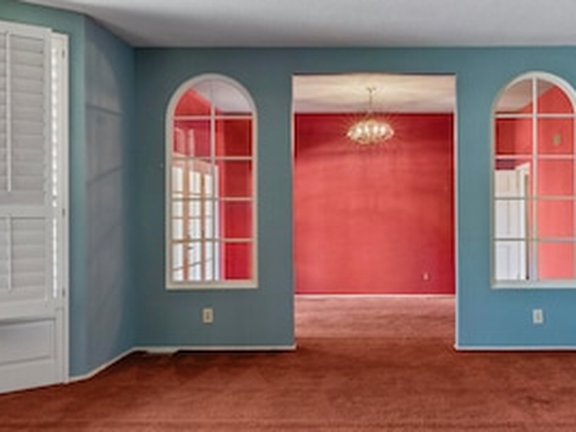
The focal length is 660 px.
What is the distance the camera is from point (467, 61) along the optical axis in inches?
217

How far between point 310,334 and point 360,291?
3102 millimetres

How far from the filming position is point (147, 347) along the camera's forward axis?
580cm

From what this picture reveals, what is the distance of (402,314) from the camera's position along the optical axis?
7674 mm

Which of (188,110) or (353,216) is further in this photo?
(353,216)

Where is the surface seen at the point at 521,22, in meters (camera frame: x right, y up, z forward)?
(1.74, 1.44, 4.76)

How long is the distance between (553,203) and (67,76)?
431 cm

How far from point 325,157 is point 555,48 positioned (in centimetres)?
471

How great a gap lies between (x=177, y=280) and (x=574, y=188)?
3.57m

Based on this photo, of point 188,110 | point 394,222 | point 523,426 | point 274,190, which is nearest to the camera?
point 523,426

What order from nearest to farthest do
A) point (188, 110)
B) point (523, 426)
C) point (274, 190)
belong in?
point (523, 426) → point (274, 190) → point (188, 110)

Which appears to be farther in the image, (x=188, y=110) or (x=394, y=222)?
(x=394, y=222)

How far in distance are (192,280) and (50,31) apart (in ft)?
7.78

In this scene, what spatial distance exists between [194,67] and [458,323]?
3.15 meters

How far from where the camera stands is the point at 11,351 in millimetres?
4558

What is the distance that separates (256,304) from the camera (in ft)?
18.9

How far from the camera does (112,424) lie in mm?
3806

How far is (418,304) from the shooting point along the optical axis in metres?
8.60

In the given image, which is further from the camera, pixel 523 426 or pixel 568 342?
pixel 568 342

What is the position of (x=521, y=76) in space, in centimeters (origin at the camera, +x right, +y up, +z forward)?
(199, 119, 545)

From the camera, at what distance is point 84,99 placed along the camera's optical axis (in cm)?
489

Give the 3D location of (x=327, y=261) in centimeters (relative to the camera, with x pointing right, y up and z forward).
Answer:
(62, -67, 968)

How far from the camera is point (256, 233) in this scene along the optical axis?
572 centimetres
